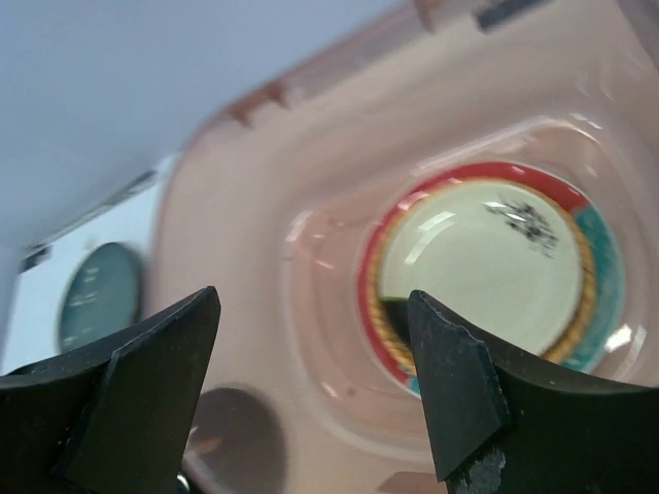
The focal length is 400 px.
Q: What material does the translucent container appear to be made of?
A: Plastic
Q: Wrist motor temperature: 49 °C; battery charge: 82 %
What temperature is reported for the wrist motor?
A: The wrist motor temperature is reported as 49 °C.
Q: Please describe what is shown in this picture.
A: Two dark gripper fingers reach over a translucent pinkish container holding a round, cream-centred item with a red and teal rim, while a dark green round object lies outside the container at the left.
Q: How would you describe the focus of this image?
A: Rather soft and blurry
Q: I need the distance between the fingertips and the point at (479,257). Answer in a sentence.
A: The point at (479,257) lies roughly 8.8 in from the fingertips.
